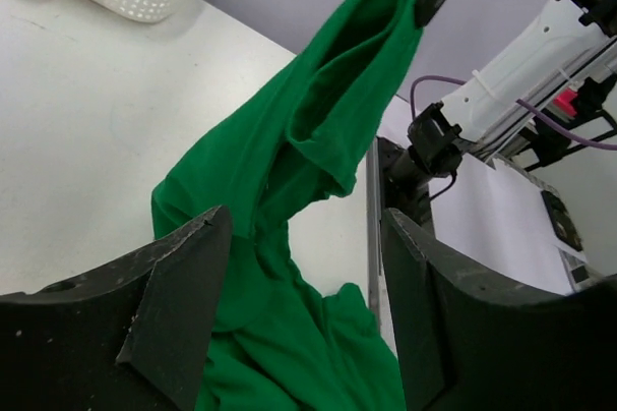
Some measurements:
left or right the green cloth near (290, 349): Left
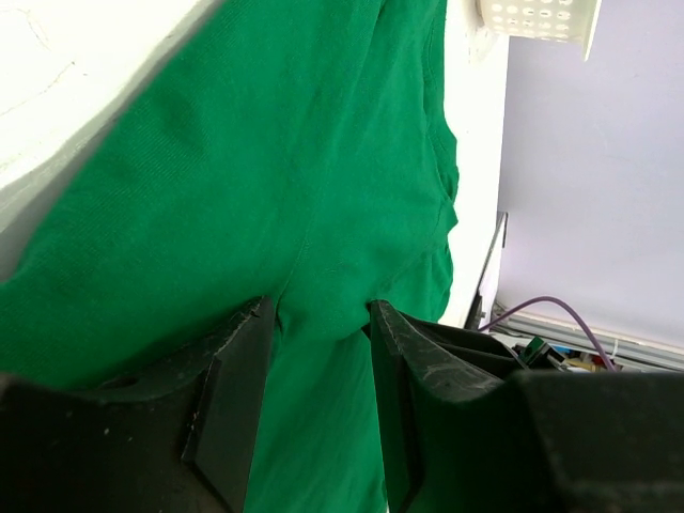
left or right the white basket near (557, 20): Right
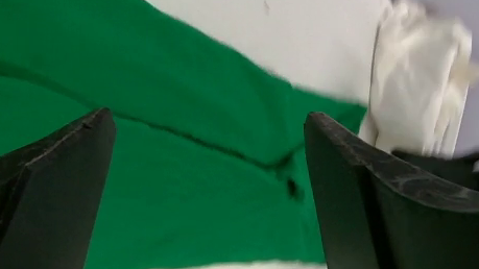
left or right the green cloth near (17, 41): Left
